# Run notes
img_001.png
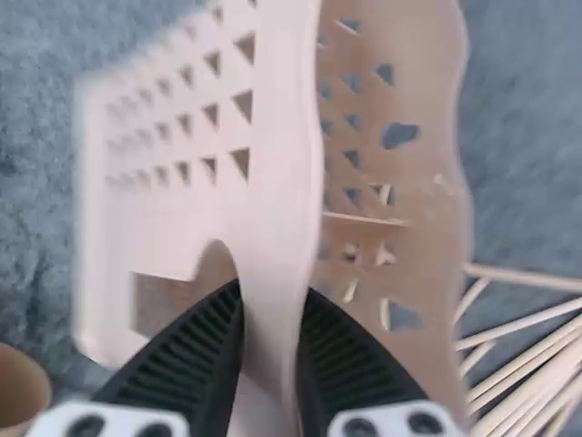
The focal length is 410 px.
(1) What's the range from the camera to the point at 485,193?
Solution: About 11.1 in from the camera.
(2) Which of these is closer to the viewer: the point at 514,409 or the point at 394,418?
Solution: The point at 394,418 sits closer.
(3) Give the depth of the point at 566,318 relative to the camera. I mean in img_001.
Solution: It's about 11.2 in away.
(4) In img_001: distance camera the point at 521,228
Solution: 11.2 in from the camera.
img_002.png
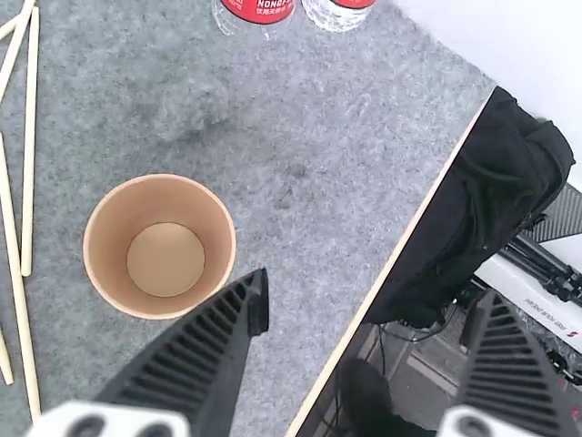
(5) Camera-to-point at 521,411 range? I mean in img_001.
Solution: 10.8 in or so.
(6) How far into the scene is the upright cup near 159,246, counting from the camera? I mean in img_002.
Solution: Close to 11.4 in.
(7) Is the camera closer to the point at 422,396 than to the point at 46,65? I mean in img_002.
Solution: No
